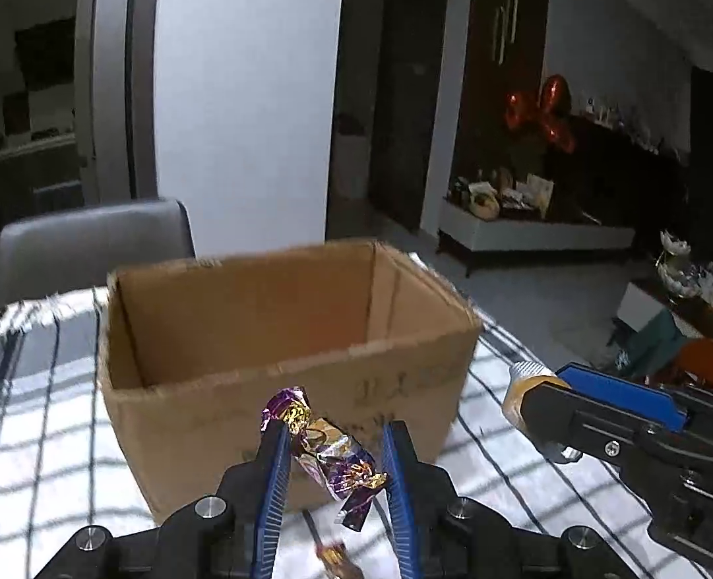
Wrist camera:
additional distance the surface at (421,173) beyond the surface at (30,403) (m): 2.50
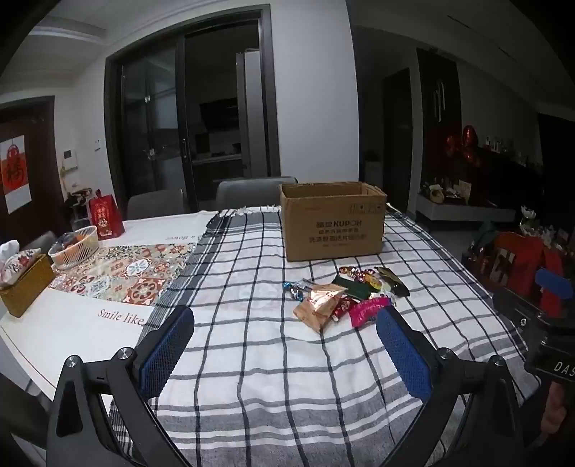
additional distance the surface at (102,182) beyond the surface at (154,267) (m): 1.00
